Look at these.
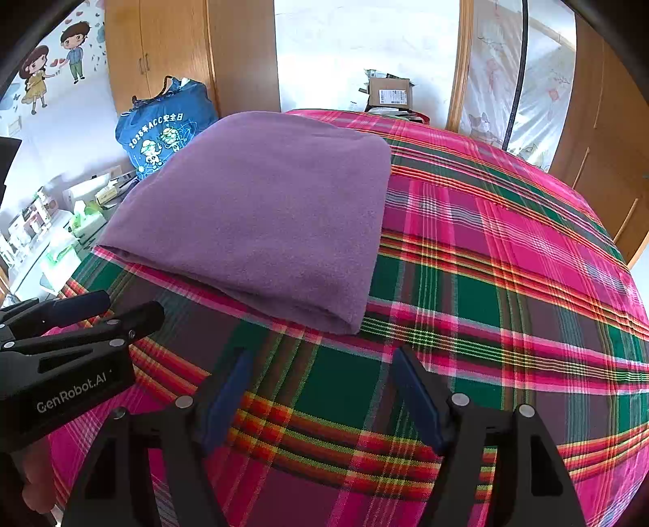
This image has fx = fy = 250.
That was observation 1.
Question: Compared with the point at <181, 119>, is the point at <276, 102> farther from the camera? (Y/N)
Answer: Y

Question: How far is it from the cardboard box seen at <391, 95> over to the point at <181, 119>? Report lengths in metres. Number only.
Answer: 0.908

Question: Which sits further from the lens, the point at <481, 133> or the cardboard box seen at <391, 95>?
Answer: point at <481, 133>

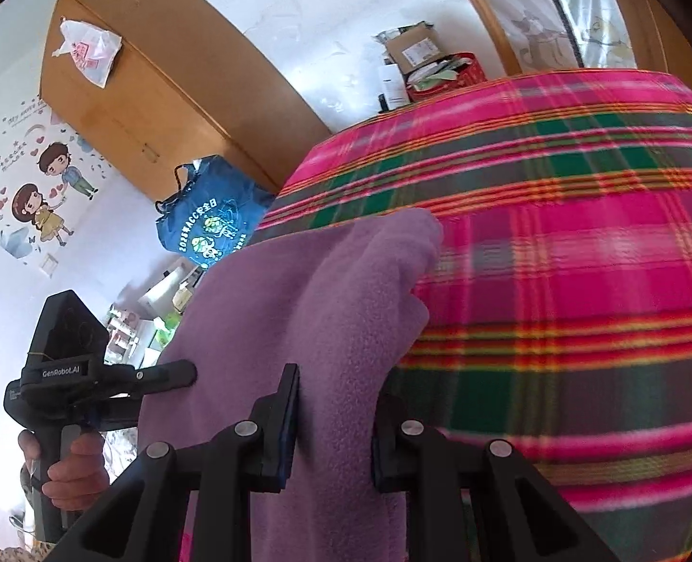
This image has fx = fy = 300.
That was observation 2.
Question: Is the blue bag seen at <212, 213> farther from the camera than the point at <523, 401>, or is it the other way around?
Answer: blue bag seen at <212, 213>

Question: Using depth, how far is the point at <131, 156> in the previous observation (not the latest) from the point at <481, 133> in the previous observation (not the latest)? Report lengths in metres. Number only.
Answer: 1.750

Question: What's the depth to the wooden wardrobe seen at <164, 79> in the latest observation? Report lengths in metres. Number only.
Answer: 0.719

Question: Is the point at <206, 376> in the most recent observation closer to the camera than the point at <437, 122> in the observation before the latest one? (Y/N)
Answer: Y

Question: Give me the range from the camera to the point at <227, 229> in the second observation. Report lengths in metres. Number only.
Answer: 0.730

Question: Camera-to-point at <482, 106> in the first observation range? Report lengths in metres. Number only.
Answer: 0.971

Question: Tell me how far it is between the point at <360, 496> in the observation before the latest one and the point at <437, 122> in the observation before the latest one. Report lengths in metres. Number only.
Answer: 1.434

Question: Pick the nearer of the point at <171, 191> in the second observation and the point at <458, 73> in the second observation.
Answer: point at <458, 73> in the second observation

